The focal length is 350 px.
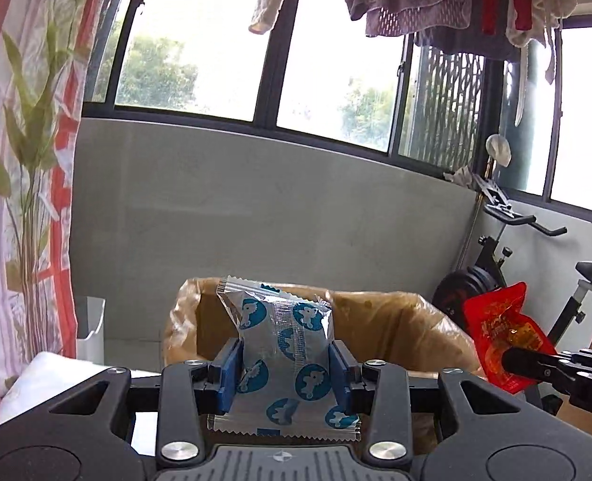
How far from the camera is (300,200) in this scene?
1.612 metres

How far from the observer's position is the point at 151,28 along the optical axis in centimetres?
131.1

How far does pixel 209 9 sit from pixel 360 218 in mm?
1268

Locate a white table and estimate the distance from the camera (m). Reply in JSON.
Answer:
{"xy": [49, 370], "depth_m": 0.459}

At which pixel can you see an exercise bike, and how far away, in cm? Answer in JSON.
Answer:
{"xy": [489, 256], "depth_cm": 159.9}

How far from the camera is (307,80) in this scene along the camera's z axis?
5.394 feet

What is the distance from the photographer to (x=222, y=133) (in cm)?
142.5

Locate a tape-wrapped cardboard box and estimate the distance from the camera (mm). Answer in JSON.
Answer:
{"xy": [390, 322], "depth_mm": 450}

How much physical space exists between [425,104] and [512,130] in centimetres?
63.6

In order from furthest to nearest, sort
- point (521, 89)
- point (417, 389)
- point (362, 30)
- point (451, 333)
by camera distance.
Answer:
point (362, 30), point (521, 89), point (451, 333), point (417, 389)

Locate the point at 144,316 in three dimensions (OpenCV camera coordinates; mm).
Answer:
(-686, 337, 1479)

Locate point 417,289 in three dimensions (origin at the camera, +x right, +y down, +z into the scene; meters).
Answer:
(0.719, 0.283, 1.987)

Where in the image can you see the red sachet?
(503, 332)

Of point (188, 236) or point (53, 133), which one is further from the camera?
point (188, 236)

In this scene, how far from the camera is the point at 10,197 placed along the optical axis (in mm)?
425

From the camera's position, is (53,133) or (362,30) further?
(362,30)

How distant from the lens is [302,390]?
13.2cm

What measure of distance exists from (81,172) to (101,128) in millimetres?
196

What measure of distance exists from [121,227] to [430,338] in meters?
1.331

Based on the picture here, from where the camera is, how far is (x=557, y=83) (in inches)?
61.26

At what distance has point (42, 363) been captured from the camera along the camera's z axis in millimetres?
467
